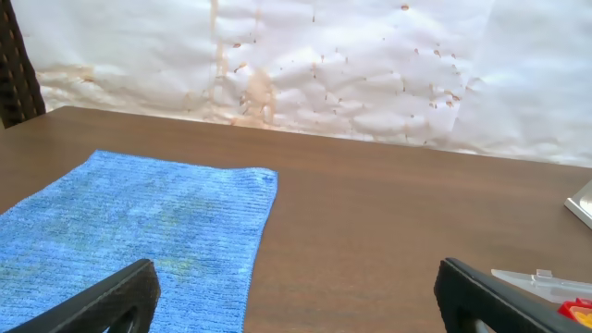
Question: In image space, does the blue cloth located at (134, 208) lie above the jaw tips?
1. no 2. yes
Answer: 2

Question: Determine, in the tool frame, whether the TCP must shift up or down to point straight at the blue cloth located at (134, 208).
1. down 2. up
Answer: 1

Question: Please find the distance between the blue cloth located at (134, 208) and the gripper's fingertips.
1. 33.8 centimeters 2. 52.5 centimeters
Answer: 1

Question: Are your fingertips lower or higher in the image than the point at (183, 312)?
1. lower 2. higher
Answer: 2

